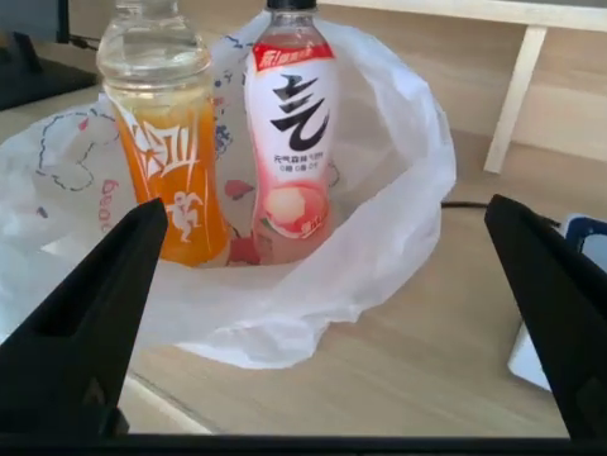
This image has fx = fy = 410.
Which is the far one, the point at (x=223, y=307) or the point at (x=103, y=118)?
The point at (x=103, y=118)

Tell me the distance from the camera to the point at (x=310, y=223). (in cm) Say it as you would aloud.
Thirty-two centimetres

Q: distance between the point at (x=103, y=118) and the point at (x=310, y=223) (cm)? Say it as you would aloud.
Eighteen centimetres

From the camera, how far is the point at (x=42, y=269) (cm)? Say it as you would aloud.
Eighteen centimetres

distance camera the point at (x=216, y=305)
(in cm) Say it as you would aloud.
Twenty-three centimetres

